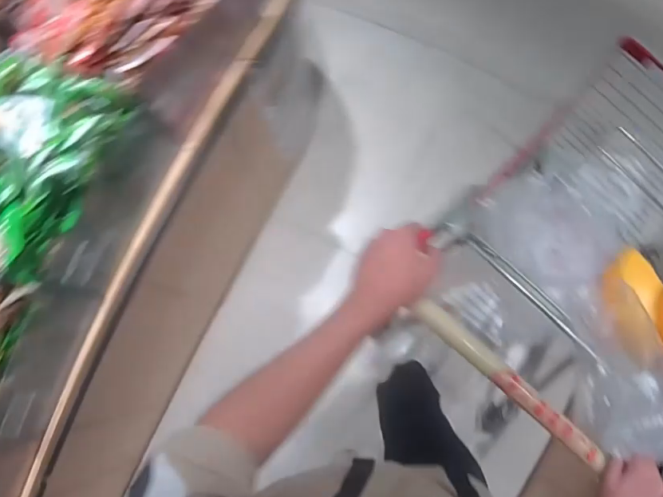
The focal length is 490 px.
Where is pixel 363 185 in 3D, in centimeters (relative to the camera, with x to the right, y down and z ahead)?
(10.5, -20.4, 159.5)

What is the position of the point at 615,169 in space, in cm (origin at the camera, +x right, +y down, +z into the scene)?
(70.7, -19.8, 106.1)

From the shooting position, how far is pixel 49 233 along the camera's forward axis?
59.2 centimetres

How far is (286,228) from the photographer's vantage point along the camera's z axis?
1.479 m

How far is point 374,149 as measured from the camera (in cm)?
165.8

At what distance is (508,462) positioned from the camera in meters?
1.458

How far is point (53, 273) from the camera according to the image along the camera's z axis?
2.075ft

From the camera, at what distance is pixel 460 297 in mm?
1547

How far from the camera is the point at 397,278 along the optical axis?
51.4 centimetres

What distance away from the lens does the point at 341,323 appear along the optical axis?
46.9cm

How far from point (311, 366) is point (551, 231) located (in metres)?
0.497

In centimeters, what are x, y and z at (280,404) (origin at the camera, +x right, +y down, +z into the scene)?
(-4.4, 13.9, 41.9)

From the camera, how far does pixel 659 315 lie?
651mm
